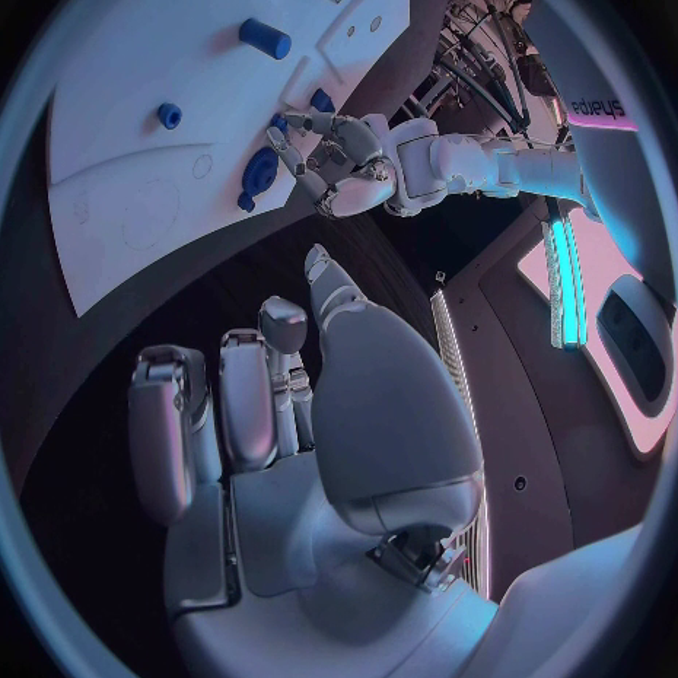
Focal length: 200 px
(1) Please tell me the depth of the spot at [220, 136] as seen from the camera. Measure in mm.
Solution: 128 mm
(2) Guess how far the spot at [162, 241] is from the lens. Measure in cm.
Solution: 15.0 cm
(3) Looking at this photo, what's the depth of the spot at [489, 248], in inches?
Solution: 92.7 in
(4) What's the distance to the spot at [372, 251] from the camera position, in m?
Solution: 1.818 m
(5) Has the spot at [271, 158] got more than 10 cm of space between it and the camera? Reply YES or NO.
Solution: YES
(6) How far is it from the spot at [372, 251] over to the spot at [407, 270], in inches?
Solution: 37.5 in
